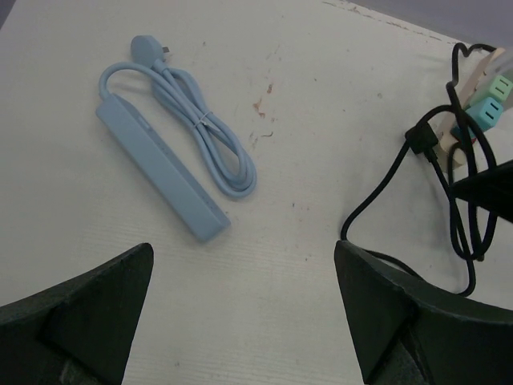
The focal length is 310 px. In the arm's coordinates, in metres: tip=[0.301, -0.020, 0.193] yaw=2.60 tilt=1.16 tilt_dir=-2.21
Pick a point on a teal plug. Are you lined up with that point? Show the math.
Teal plug: at (486, 112)
Spot straight below the gripper: (213, 272)
Offset right in the picture: about 0.314 m
Offset up in the picture: about 0.186 m
Picture right, in the arm's axes = (cos(yaw), sin(yaw)) = (cos(2.60), sin(2.60)) = (-0.857, 0.516)
Picture up, in the arm's axes = (-sin(yaw), cos(yaw)) = (-0.516, -0.857)
Move = offset right * picture right + offset up * picture up = 0.314 * (-0.857, 0.516) + 0.186 * (-0.516, -0.857) = (-0.365, 0.003) m
New position = tip + move = (0.301, -0.020) + (-0.365, 0.003) = (-0.064, -0.017) m
Length of the move = sqrt((-0.365)^2 + 0.003^2) = 0.365 m
Lined up (within 0.02 m)? 0.365 >= 0.02, so no
